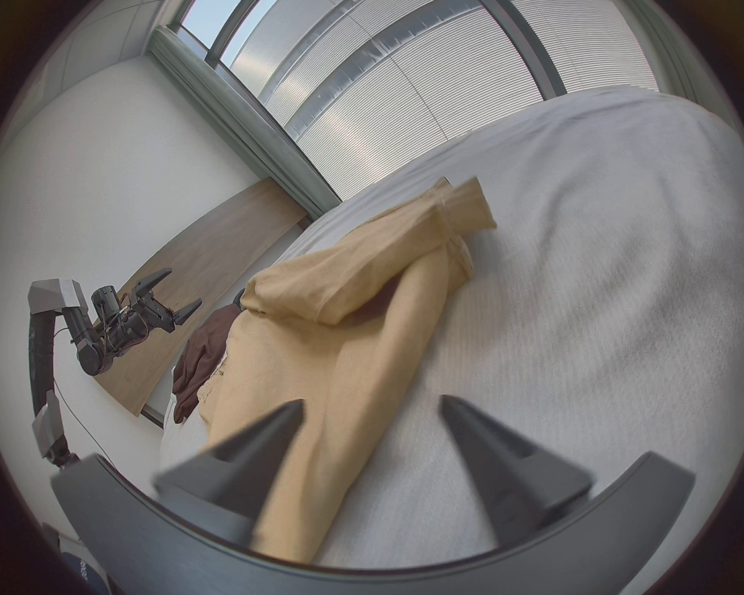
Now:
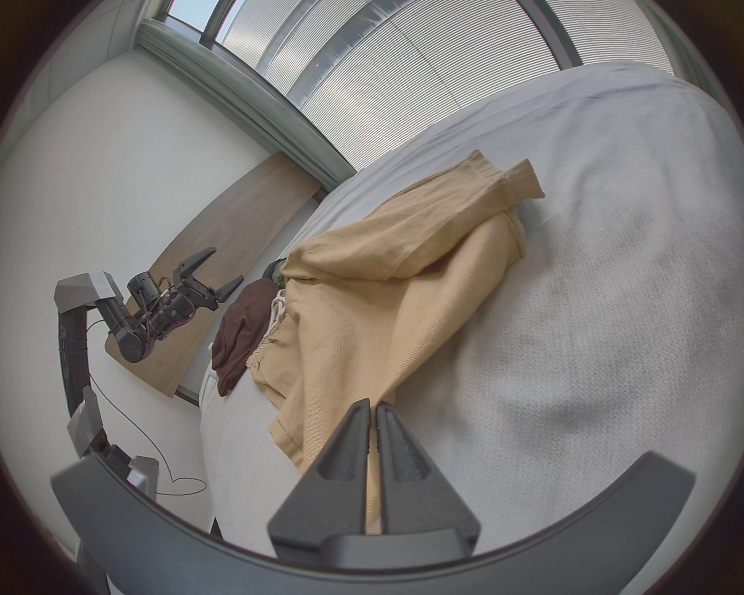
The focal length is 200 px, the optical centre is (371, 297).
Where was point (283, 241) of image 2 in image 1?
[261, 267]
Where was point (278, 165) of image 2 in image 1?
[266, 190]
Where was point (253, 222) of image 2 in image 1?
[235, 245]
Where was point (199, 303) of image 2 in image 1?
[155, 323]
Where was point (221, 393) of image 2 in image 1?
[176, 420]
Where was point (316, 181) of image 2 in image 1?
[302, 209]
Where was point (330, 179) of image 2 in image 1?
[316, 208]
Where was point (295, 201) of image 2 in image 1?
[278, 227]
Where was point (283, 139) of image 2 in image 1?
[272, 165]
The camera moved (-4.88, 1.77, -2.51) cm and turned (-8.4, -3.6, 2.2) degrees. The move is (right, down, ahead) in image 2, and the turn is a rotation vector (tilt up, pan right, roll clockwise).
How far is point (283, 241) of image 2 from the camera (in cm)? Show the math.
Same point in image 1: (261, 267)
Lens distortion: too large to triangulate
Estimated depth ~ 108.4 cm
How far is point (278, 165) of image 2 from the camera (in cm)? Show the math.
Same point in image 1: (266, 190)
Lens distortion: too large to triangulate
Estimated depth ~ 108.8 cm
